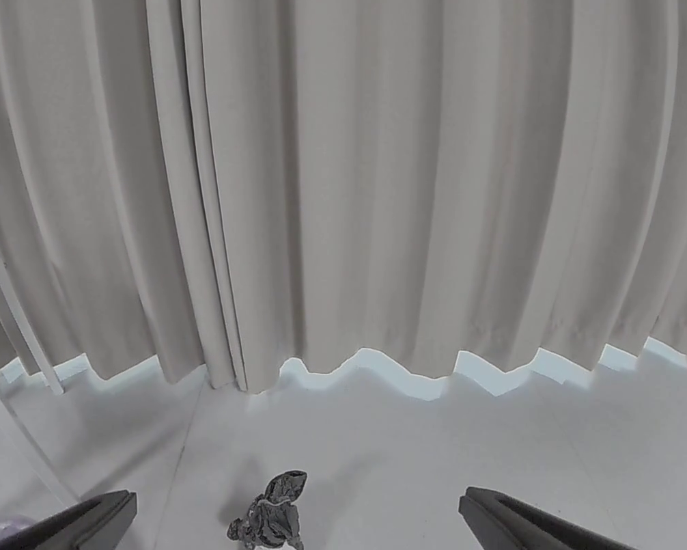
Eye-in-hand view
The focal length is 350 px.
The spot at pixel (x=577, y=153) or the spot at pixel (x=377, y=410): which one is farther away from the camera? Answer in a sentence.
My answer is the spot at pixel (x=377, y=410).
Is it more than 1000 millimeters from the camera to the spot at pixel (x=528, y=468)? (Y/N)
N.
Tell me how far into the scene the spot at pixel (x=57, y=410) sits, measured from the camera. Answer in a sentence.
The camera is 631 millimeters from the spot at pixel (x=57, y=410).
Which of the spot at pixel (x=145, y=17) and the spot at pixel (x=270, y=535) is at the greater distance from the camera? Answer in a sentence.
The spot at pixel (x=145, y=17) sits farther back.
